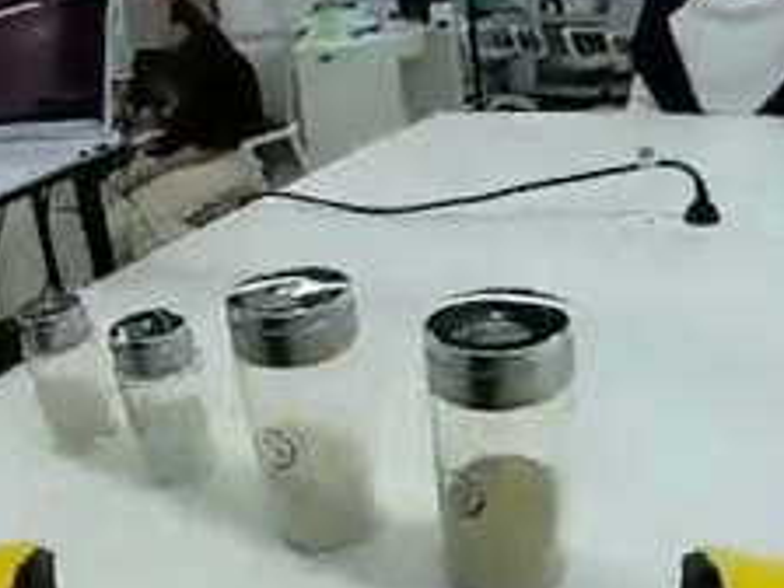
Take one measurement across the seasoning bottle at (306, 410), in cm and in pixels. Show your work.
True size ≈ 4.5 cm
Edges: (251, 416), (355, 405)
Size in the image = √((355 - 251)² + (416 - 405)²) = 105 px
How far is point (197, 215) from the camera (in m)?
2.282
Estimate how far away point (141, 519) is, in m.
0.354
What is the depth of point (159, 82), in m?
2.292
